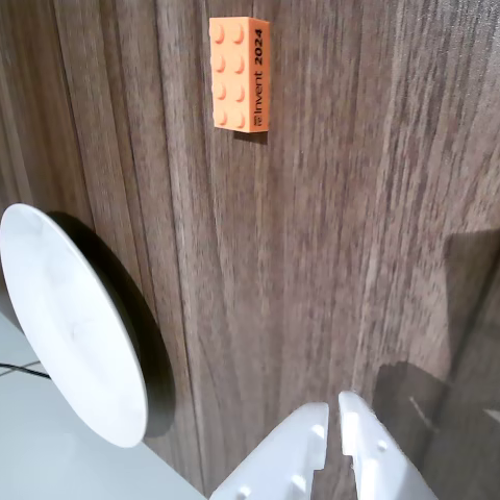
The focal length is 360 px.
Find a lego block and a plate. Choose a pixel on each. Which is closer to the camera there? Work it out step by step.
Lego block: at (239, 39), depth ≈ 11.4 cm
Plate: at (68, 317), depth ≈ 30.8 cm
Depths: 11.4 < 30.8
Closer to the camera: lego block
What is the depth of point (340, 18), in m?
0.10
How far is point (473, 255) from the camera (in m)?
0.10
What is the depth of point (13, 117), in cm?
26.0
